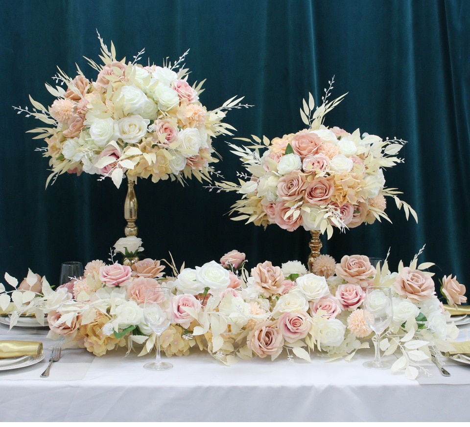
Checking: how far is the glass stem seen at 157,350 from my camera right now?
1.71m

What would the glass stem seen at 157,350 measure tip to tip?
0.07m

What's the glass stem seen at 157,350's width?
0.01m

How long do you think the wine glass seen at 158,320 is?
0.19m

